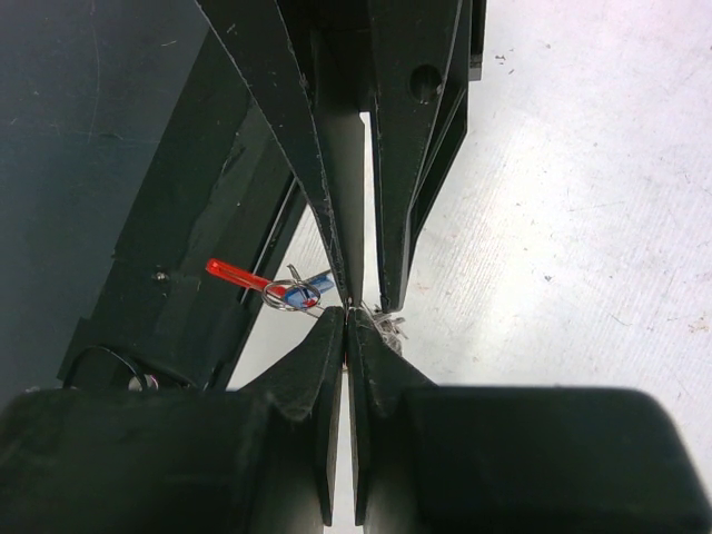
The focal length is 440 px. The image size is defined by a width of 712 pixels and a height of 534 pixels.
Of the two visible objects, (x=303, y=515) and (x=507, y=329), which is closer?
(x=303, y=515)

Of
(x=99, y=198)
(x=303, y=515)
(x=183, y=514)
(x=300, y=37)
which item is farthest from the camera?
(x=99, y=198)

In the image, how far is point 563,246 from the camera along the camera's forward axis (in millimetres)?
377

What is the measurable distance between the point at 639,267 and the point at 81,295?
512 mm

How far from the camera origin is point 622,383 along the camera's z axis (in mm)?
367

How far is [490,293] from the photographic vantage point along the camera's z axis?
382 mm

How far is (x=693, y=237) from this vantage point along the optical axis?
0.366 metres

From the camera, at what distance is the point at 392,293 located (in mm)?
150

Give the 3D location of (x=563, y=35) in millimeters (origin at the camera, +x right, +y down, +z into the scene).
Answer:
(186, -205, 385)

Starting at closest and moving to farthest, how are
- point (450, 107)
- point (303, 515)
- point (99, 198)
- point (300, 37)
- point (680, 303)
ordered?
point (303, 515) < point (300, 37) < point (450, 107) < point (680, 303) < point (99, 198)

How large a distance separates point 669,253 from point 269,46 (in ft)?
1.279

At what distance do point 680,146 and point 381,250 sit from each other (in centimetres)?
36.7

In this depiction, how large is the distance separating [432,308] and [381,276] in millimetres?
249

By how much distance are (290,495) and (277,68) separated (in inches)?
3.91

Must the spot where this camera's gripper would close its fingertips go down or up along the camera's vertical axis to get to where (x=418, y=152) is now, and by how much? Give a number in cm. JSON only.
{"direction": "up", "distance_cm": 5.0}

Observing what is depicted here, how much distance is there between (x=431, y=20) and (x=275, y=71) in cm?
4.1

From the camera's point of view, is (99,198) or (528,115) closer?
(528,115)

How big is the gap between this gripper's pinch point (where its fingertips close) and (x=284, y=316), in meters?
0.261

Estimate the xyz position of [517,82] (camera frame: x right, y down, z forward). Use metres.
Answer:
(0.146, -0.163, 0.387)

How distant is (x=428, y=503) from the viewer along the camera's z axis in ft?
0.114

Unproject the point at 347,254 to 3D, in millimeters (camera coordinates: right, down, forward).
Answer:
(-2, -4, 149)

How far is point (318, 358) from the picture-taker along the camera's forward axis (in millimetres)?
98

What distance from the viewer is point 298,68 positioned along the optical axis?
0.368 feet

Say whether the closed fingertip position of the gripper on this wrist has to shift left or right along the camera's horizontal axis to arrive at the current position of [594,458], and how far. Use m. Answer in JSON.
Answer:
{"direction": "right", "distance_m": 0.020}

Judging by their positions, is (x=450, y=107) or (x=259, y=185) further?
(x=259, y=185)

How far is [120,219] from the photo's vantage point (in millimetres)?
422

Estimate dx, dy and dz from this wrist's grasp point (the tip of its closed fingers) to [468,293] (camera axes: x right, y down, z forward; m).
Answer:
(0.104, 0.005, 0.235)
